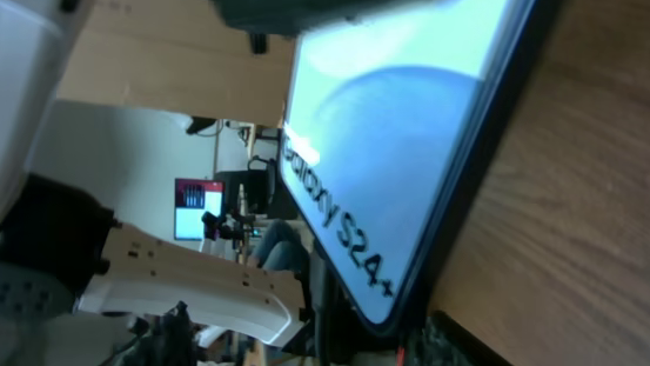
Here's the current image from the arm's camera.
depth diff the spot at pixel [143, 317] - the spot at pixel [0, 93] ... 5 inches
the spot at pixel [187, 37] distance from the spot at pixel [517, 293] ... 29 inches
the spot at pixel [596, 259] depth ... 10 inches
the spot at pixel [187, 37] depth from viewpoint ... 30 inches
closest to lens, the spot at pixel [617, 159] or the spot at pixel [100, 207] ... the spot at pixel [617, 159]
